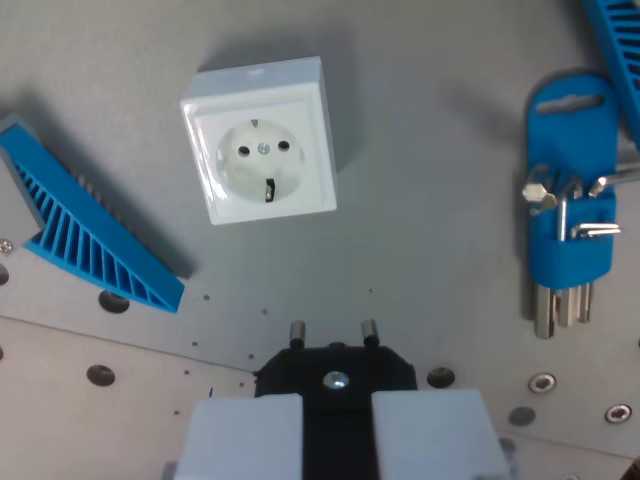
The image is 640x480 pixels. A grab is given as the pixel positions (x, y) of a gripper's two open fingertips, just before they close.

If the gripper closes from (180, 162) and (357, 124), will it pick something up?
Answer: Yes

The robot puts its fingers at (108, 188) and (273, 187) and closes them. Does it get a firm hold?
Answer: No

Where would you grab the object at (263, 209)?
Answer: [[182, 147], [350, 125]]

